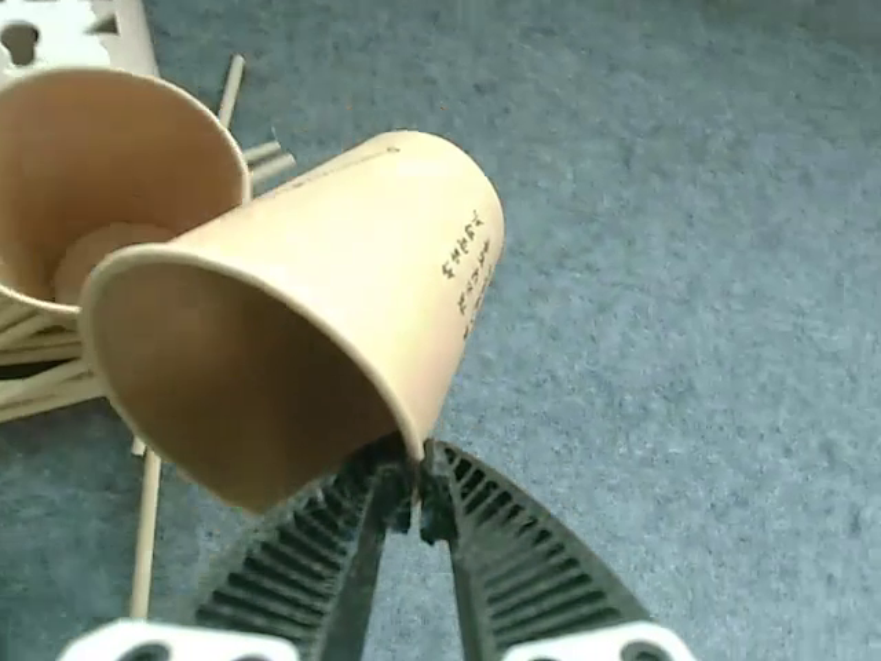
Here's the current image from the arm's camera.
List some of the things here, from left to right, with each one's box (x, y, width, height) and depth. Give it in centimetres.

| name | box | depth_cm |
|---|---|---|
| white plastic part | [0, 0, 158, 87] | 19.3 |
| wooden stick | [0, 359, 89, 49] | 22.9 |
| wooden stick | [0, 379, 103, 44] | 24.0 |
| wooden stick | [0, 314, 56, 36] | 23.7 |
| wooden stick | [0, 344, 81, 22] | 24.4 |
| wooden stick | [0, 302, 33, 27] | 23.3 |
| wooden stick | [15, 329, 66, 21] | 24.1 |
| wooden stick | [129, 449, 32, 169] | 23.7 |
| wooden stick | [217, 54, 28, 74] | 29.4 |
| wooden stick | [242, 140, 40, 24] | 28.7 |
| wooden stick | [251, 153, 45, 32] | 28.8 |

